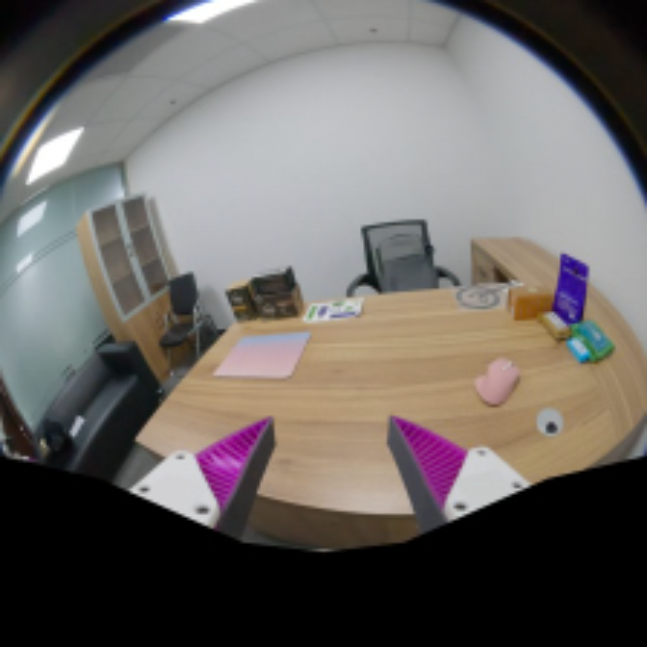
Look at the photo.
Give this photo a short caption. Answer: Gripper facing an office desk
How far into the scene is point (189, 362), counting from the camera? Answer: 226.9cm
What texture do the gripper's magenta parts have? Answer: They are covered in parallel ridges.
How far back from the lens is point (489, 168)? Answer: 131.7cm
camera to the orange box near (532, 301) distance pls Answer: 51.8cm
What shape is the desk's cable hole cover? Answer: Round
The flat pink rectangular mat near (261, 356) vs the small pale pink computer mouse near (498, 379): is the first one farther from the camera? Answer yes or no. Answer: yes
